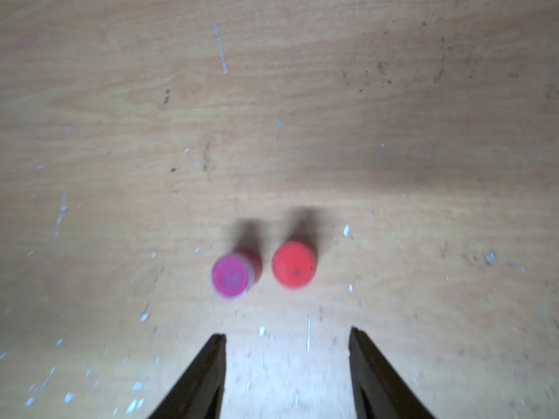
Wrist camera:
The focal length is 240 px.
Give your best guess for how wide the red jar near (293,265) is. 0.032 m
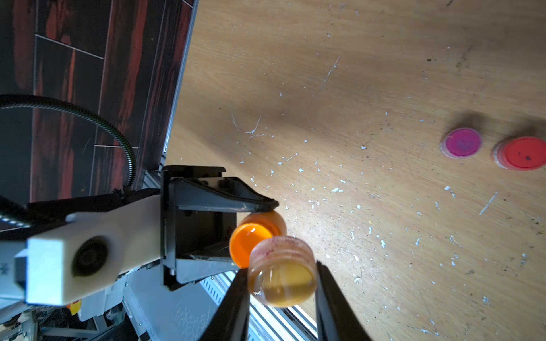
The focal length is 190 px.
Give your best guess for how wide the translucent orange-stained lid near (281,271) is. 0.030 m
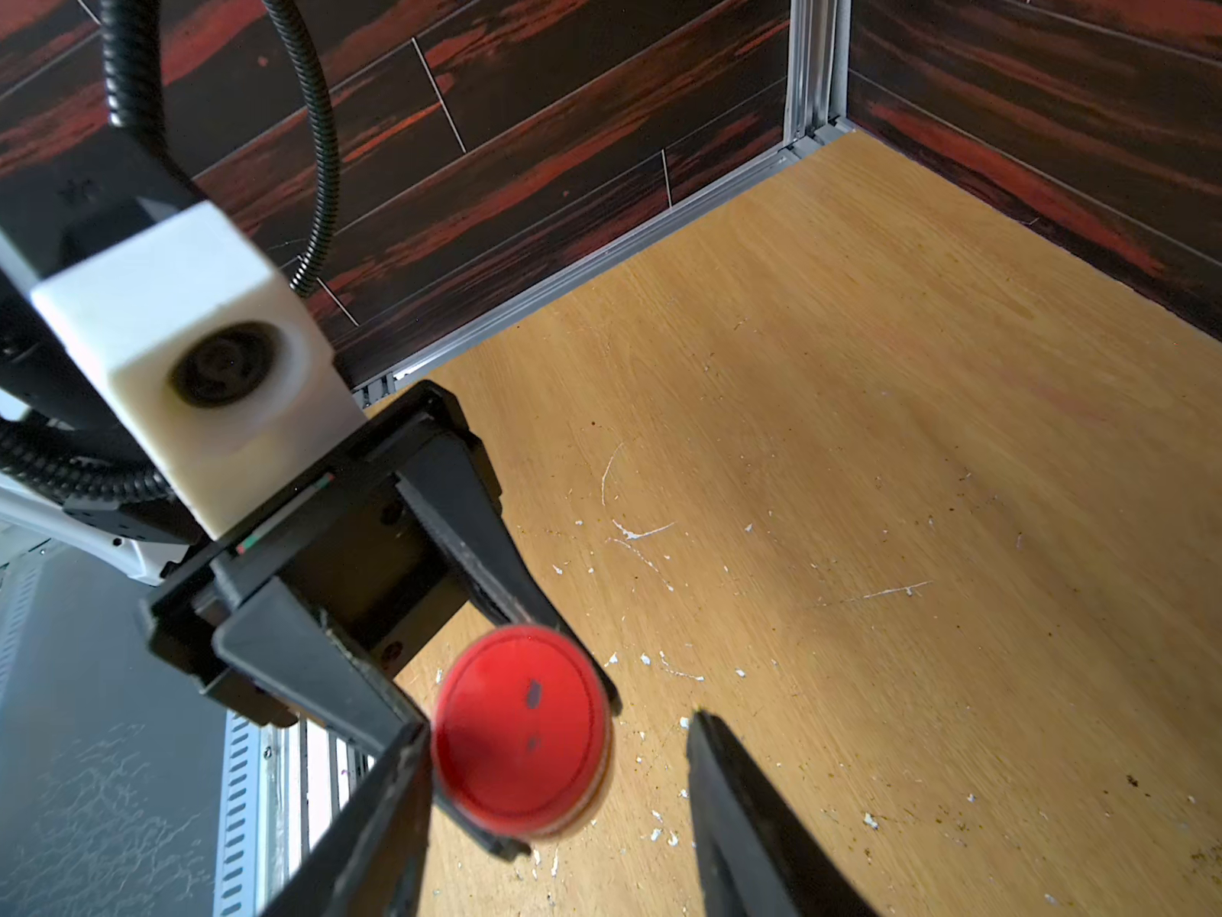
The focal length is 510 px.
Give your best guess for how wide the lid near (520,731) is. 0.033 m
